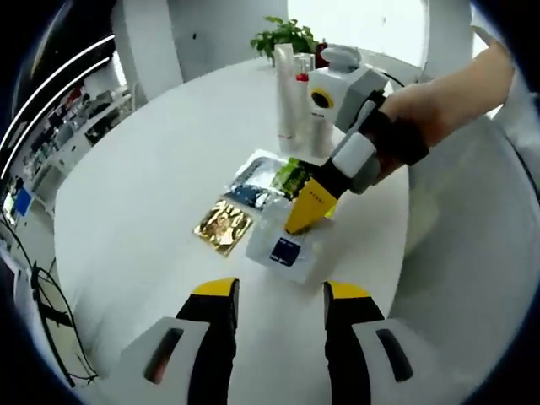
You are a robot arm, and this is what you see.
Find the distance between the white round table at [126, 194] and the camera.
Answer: 28.1 centimetres
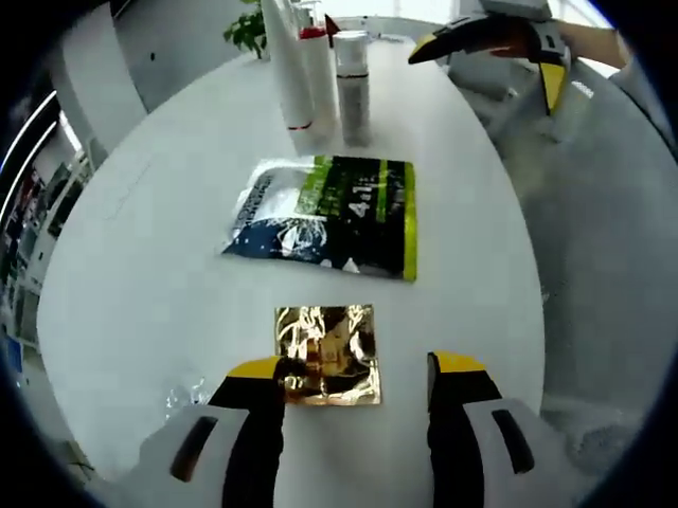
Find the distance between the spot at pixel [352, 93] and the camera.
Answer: 16.8 centimetres
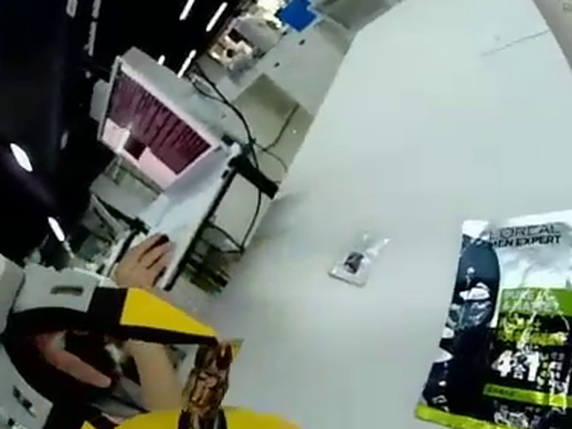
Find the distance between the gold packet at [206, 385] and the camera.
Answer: 10.3 centimetres
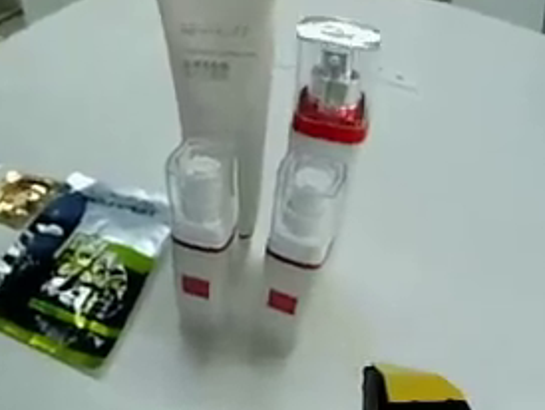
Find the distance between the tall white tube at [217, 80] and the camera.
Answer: 20.3 centimetres
